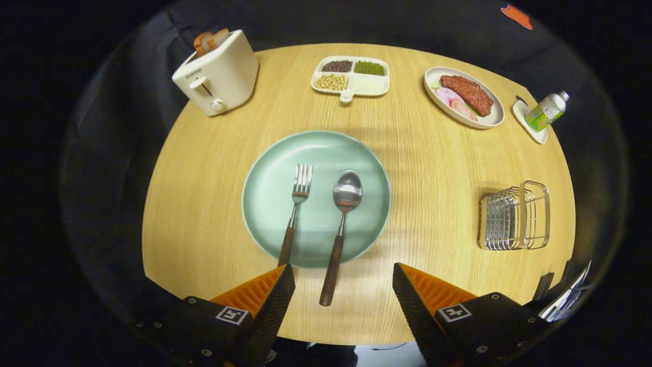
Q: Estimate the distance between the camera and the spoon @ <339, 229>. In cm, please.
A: 24.9 centimeters.
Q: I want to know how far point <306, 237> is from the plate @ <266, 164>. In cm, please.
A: 13.5 centimeters.
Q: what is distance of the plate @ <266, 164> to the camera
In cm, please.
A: 28.4 centimeters.
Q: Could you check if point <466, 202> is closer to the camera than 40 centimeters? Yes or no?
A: Yes.
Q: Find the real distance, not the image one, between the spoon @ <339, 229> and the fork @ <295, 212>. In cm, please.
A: 6.5 centimeters.
